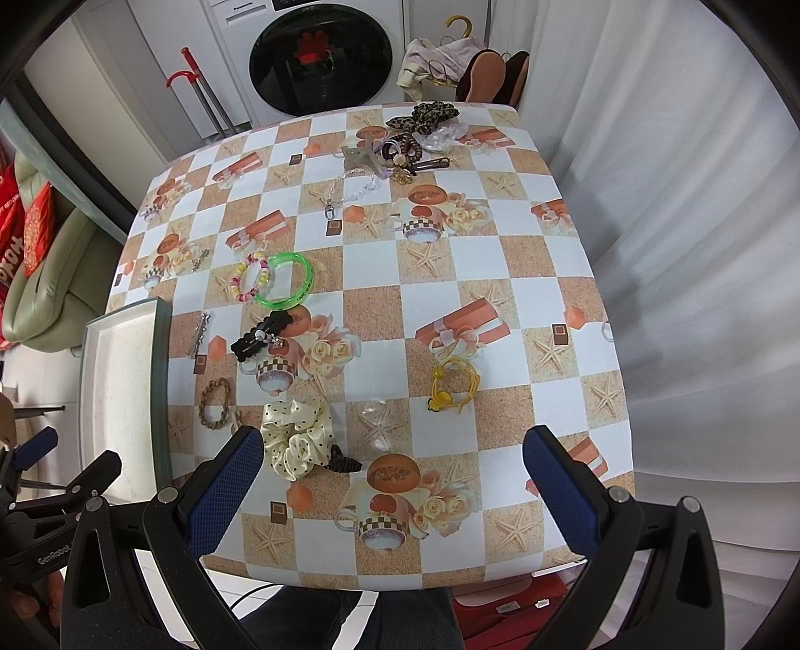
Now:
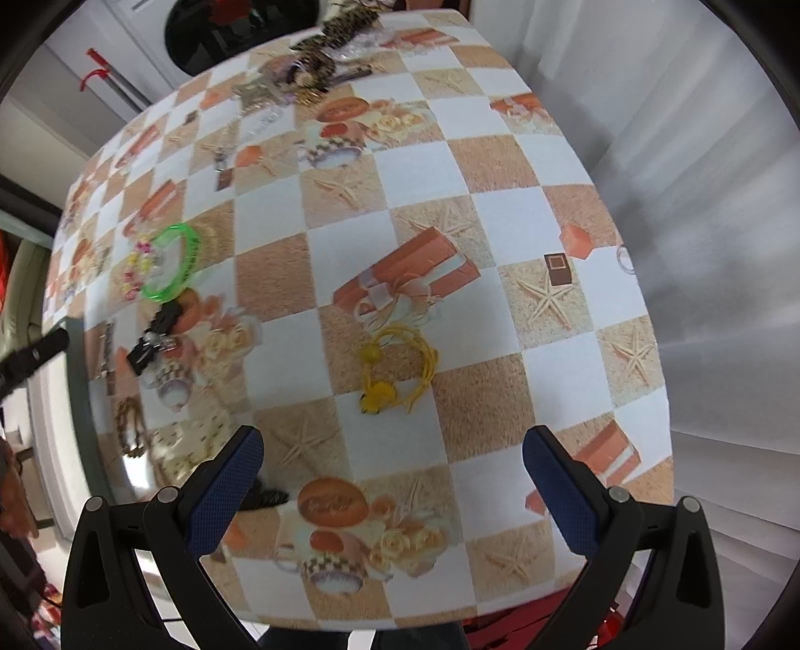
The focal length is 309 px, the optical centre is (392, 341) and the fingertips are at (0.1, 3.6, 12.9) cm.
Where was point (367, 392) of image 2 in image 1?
[433, 397]
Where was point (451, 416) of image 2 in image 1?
[483, 420]
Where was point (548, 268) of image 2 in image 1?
[553, 333]
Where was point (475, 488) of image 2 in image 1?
[493, 470]
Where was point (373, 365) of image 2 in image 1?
[439, 381]
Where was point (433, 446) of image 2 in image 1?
[470, 438]
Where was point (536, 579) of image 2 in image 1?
[530, 549]
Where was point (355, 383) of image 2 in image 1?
[425, 391]
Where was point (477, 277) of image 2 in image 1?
[508, 334]
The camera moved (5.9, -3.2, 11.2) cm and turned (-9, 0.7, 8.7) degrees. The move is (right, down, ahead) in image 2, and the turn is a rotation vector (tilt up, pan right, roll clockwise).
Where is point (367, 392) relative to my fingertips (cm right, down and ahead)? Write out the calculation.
Match in image 1: (433, 397)
Lens distortion: small
With the camera's turn undone = (433, 397) rotated by (9, -0.7, -8.7) degrees = (433, 342)
Disparity in x = 433 − 367 = 66 px
Pixels from centre = 433 − 392 = 41 px
Depth = (focal length × move right − pixels from centre × move ahead) / disparity = (309 × 5.9 − 41 × 11.2) / 66 = (1823.1 − 459.2) / 66 = 1363.9 / 66 = 20.7 cm
Right of the camera = (x − centre x) × depth / focal length = (367 − 392) × 20.7 / 309 = -1.7 cm
Down from the camera = (y − centre y) × depth / focal length = (392 − 341) × 20.7 / 309 = 3.4 cm
Offset = (right, down, depth) − fingertips = (-1.7, 3.4, 20.7) − (0.1, 3.6, 12.9) = (-1.8, -0.2, 7.8) cm
Between the fingers? no
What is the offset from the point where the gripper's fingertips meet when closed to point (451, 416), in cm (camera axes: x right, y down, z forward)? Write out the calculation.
Match in image 1: (483, 420)
Lens distortion: small
With the camera's turn undone = (483, 420) rotated by (9, -0.7, -8.7) degrees = (484, 356)
Disparity in y = 356 − 416 = -60 px
Pixels from centre = 356 − 341 = 15 px
Depth = (focal length × move down − pixels from centre × move ahead) / disparity = (309 × (-3.2) − 15 × 11.2) / (-60) = (-988.8 − 168) / (-60) = -1156.8 / (-60) = 19.3 cm
Right of the camera ≈ 3.8 cm
Down from the camera ≈ 4.9 cm
Offset = (right, down, depth) − fingertips = (3.8, 4.9, 19.3) − (0.1, 3.6, 12.9) = (3.7, 1.3, 6.4) cm
Between the fingers? no
